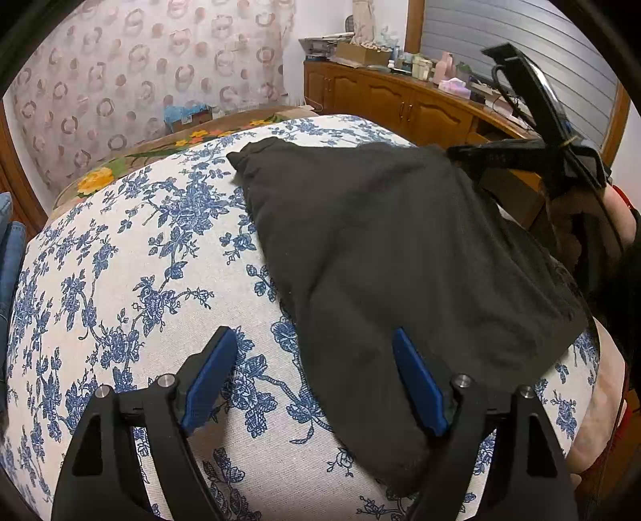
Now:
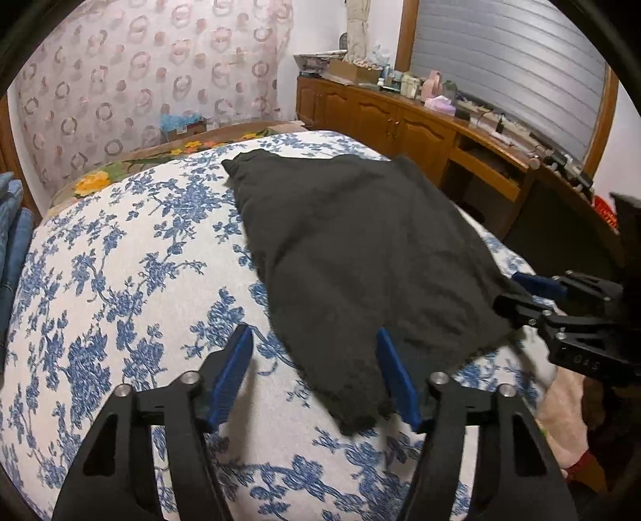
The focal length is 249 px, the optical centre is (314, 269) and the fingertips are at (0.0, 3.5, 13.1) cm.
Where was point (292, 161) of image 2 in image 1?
[311, 151]
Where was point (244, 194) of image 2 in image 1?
[256, 196]
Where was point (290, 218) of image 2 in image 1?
[314, 226]
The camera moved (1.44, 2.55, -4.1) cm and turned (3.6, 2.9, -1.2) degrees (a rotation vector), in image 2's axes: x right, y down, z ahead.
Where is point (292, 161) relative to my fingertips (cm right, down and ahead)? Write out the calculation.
Match in image 1: (311, 151)
Lens distortion: too large to triangulate
Estimated depth ≈ 26.3 cm
Right of the camera ≈ -2.5 cm
Down from the camera ≈ -12.3 cm
Offset = (right, down, depth) − fingertips = (-2.5, -12.3, 26.3) − (0.0, 3.5, 13.1) = (-2.5, -15.8, 13.2) cm
Between the fingers? no
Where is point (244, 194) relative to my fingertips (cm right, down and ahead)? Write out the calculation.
Match in image 1: (256, 196)
Lens distortion: too large to triangulate
Estimated depth ≈ 21.2 cm
Right of the camera ≈ -6.4 cm
Down from the camera ≈ -6.8 cm
Offset = (right, down, depth) − fingertips = (-6.4, -6.8, 21.2) − (0.0, 3.5, 13.1) = (-6.4, -10.3, 8.1) cm
Between the fingers? no
